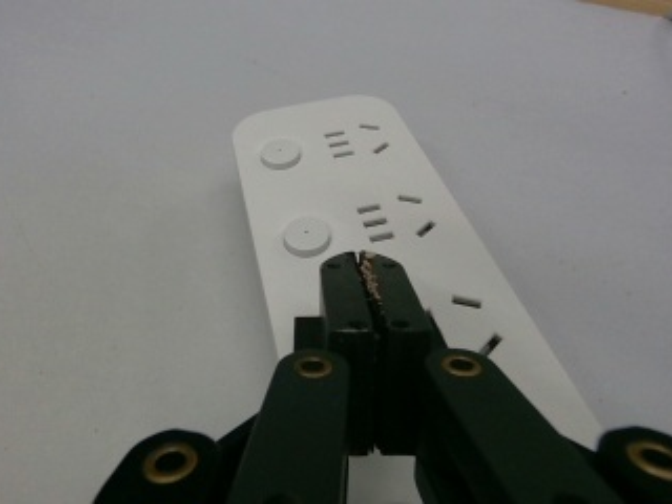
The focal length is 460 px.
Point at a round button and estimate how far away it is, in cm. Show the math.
Pixel: (309, 234)
Edge pixels: (290, 253), (322, 221)
Size in the image = √((322 − 290)² + (253 − 221)²) = 45 px
Real size ≈ 1.4 cm
Depth = focal length × real size / size in the image = 460 × 1.4 / 45 = 14.3 cm
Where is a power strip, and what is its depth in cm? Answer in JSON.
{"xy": [364, 200], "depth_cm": 14.9}
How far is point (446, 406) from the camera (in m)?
0.061
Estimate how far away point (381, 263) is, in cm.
9.5
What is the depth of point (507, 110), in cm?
23.0
